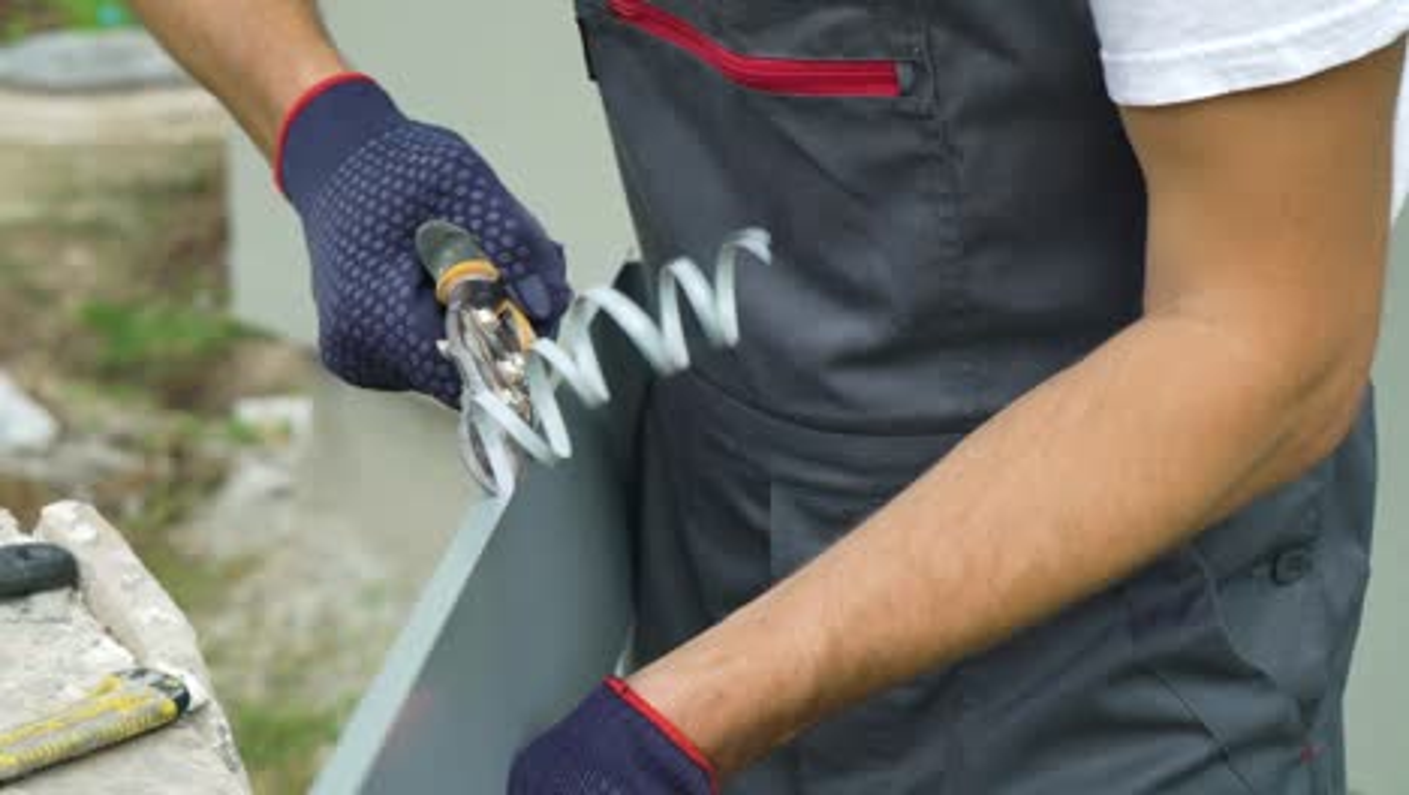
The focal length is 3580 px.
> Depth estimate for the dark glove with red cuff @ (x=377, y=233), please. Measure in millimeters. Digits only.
1636
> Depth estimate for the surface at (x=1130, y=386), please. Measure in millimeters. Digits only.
1440
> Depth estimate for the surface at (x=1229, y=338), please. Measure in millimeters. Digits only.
1421
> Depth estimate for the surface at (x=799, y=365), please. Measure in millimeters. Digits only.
1579
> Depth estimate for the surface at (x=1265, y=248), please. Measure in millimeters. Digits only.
1408
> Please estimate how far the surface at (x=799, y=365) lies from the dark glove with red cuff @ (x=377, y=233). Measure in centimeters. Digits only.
21
